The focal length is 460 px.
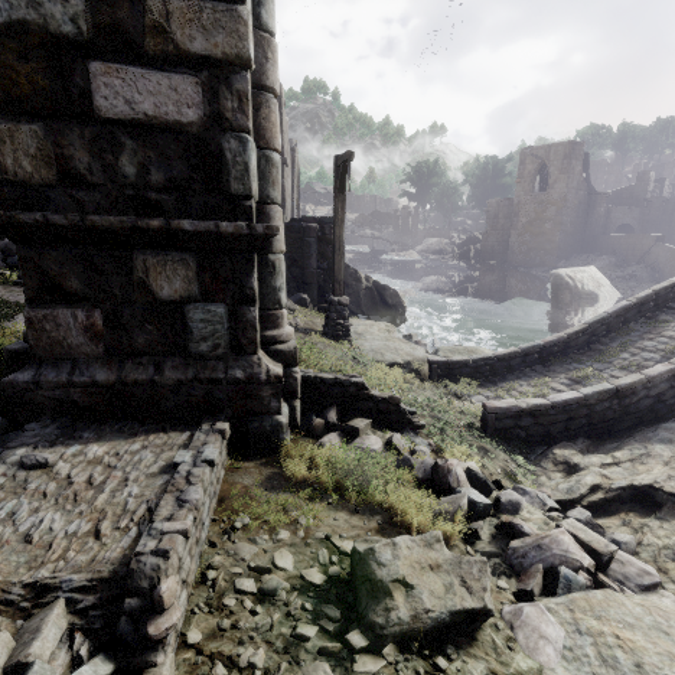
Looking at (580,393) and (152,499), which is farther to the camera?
(580,393)

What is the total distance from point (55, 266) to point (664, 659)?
7086 mm

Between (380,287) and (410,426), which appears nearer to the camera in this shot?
(410,426)

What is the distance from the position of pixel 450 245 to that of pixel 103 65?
58933 millimetres

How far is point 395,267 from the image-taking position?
2123 inches

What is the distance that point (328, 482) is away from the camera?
17.6 feet

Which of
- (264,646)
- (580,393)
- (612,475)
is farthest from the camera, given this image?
(580,393)

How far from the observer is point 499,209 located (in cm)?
5195

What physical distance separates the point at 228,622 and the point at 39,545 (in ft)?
4.89

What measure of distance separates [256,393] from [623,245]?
43.8 metres

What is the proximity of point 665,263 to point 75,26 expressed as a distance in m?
40.6

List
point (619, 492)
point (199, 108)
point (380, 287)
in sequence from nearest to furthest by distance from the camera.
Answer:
1. point (199, 108)
2. point (619, 492)
3. point (380, 287)

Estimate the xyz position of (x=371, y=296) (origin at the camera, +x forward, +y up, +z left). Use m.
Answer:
(21.52, 1.78, -1.65)

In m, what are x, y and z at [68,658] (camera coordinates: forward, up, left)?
(2.75, -1.95, 1.62)

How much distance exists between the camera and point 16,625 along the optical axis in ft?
9.50

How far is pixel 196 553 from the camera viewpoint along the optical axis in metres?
3.81

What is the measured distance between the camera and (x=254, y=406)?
5.88 meters

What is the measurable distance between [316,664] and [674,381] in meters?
9.60

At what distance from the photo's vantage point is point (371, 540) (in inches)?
156

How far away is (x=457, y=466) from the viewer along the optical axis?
5.88 meters

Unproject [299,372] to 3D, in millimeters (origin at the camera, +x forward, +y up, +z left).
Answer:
(6594, -535, 516)

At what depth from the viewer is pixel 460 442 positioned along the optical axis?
7.61 m
